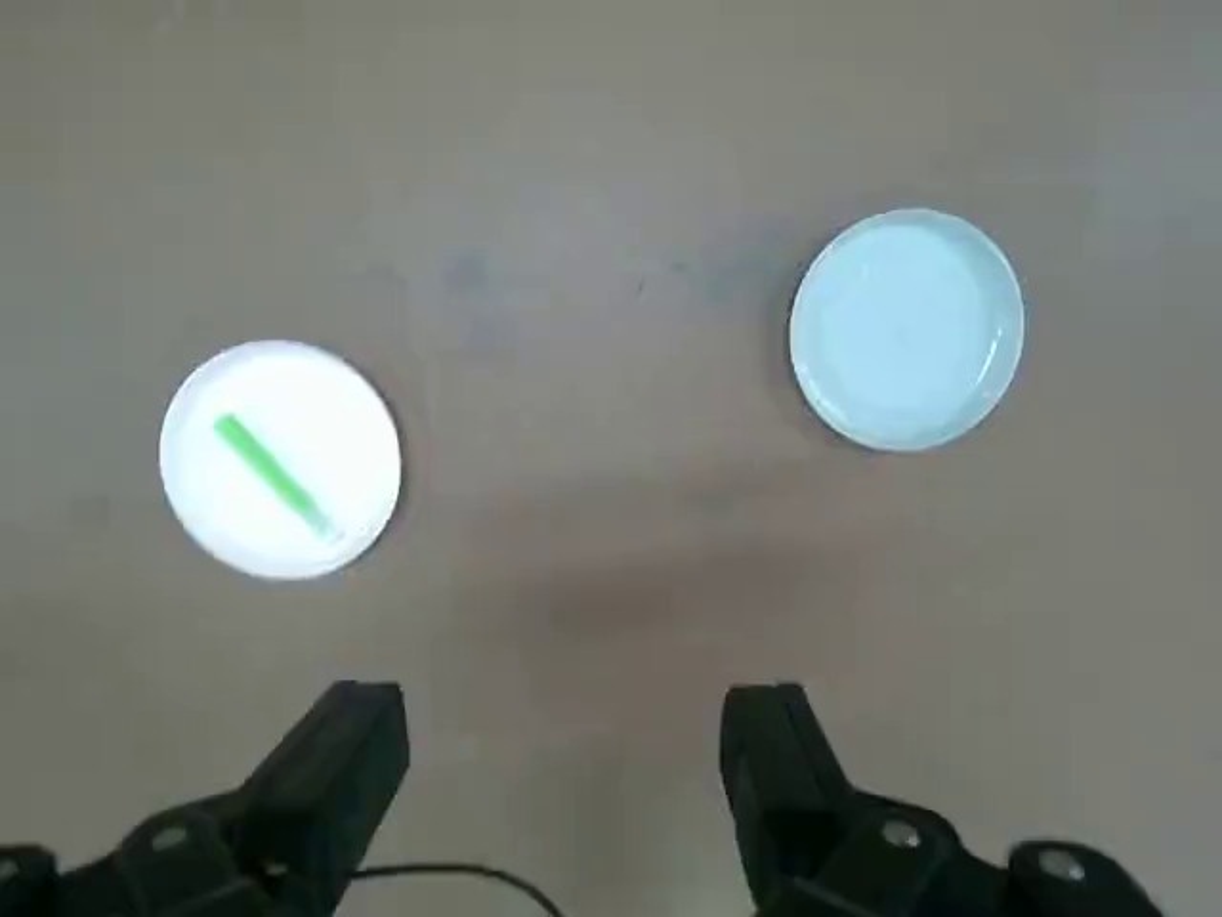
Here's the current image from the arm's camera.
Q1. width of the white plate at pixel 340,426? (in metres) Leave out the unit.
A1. 0.188

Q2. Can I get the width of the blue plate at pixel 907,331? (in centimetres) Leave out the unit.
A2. 18.8

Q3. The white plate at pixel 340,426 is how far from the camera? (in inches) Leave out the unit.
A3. 22.6

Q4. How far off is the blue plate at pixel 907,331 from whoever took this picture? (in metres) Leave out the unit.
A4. 0.582

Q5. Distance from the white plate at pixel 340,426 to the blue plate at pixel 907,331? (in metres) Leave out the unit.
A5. 0.451

